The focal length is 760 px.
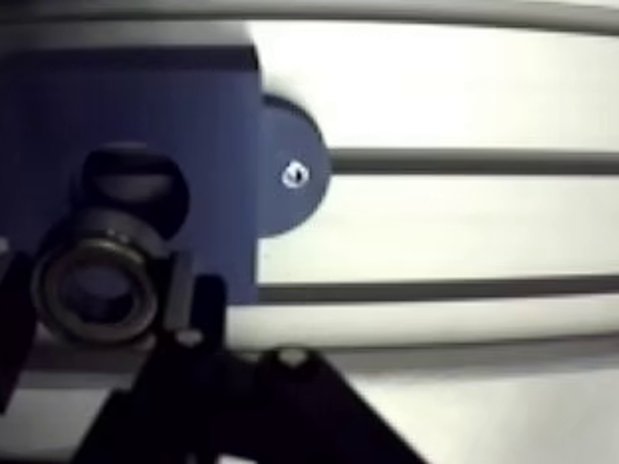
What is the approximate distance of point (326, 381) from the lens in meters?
0.12

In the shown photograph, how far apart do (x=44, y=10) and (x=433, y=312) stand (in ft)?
0.55

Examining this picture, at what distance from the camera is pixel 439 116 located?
235mm

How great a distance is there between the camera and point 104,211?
0.17m

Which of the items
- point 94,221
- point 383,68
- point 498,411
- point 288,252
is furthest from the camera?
point 498,411

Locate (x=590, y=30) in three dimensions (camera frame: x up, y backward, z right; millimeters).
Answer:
(64, -230, 93)

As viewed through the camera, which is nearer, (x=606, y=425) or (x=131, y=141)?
(x=131, y=141)

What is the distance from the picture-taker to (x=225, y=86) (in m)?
0.20

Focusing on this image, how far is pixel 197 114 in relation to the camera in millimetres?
199

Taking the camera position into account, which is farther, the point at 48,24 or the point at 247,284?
the point at 247,284

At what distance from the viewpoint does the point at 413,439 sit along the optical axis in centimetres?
28.9

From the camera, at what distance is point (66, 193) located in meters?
0.21

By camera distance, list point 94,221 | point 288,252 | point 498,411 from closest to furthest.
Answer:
point 94,221, point 288,252, point 498,411

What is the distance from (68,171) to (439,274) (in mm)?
131

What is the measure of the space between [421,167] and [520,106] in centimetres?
3.9

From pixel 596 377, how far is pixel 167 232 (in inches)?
7.02

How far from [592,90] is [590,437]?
150 mm

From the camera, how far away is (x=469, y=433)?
29.0 cm

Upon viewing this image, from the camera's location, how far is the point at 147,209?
0.22m

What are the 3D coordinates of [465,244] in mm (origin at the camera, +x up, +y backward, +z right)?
(-5, -259, 54)

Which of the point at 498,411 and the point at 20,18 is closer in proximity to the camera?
the point at 20,18

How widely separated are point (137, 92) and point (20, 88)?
32 mm

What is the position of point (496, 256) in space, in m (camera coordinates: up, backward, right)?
(-0.009, -0.263, 0.066)
